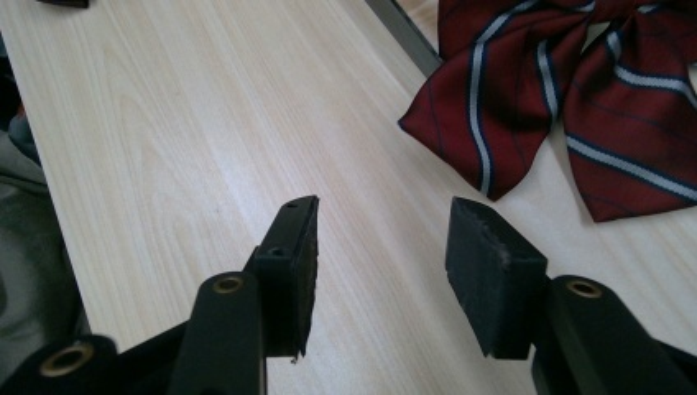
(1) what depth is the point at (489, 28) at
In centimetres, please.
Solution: 15.2
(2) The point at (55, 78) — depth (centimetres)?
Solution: 24.3
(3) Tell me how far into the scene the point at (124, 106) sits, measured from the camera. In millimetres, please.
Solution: 227
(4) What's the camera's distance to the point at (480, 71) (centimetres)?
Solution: 15.3
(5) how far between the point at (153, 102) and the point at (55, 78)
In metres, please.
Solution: 0.085
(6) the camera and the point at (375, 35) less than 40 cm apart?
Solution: yes
